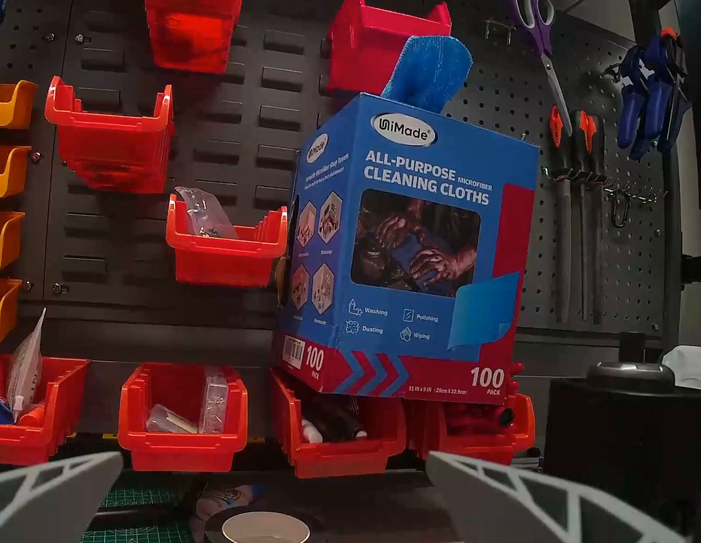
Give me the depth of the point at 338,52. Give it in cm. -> About 56.2 centimetres from the camera.
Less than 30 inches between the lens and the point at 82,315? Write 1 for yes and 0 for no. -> 1
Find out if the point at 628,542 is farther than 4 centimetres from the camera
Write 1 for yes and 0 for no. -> 1
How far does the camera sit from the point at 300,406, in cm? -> Close to 38.6 centimetres.
